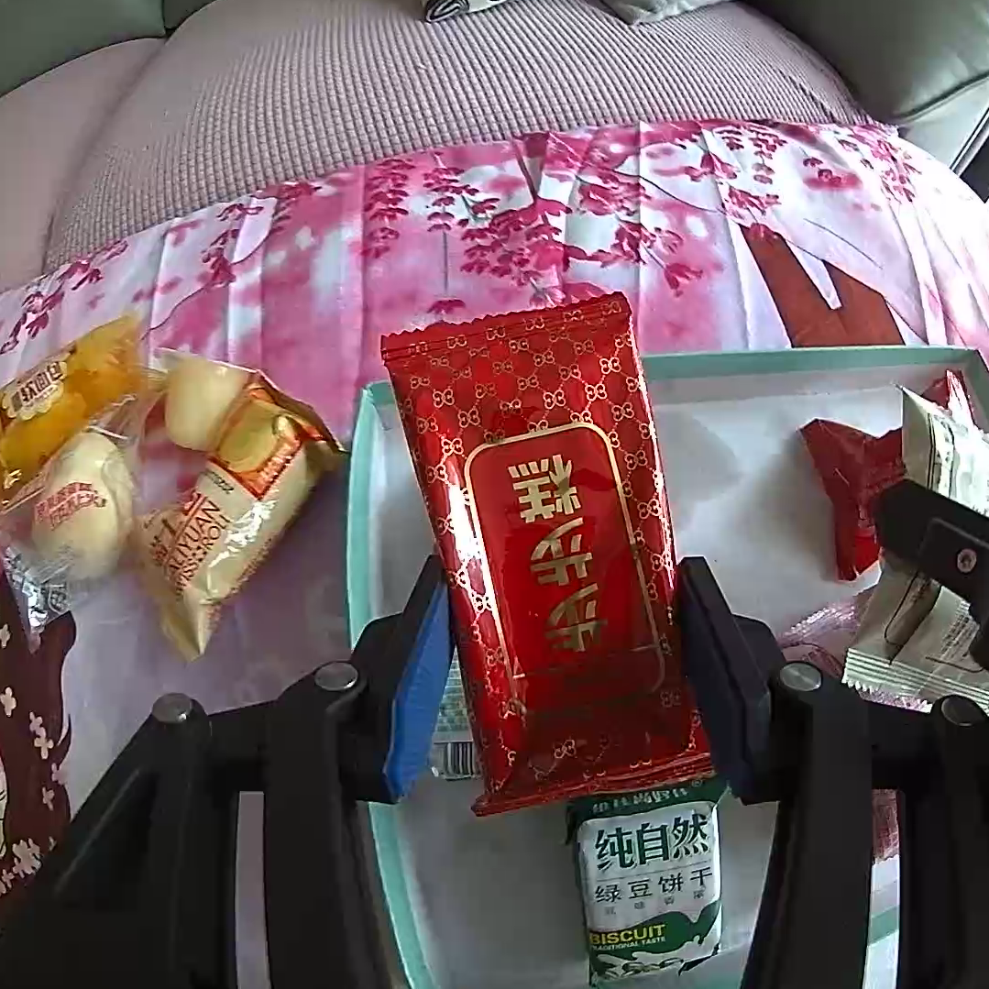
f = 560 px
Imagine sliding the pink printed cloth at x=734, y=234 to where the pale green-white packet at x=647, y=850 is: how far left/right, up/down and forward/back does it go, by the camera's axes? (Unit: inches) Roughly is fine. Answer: left by 3 inches, down by 9 inches and back by 7 inches
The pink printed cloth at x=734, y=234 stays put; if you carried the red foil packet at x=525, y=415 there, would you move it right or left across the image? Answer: right
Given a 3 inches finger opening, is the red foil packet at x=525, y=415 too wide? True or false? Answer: false
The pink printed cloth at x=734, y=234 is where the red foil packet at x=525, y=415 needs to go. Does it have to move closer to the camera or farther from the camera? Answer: farther
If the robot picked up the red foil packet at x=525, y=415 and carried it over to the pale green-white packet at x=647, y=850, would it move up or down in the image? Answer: down
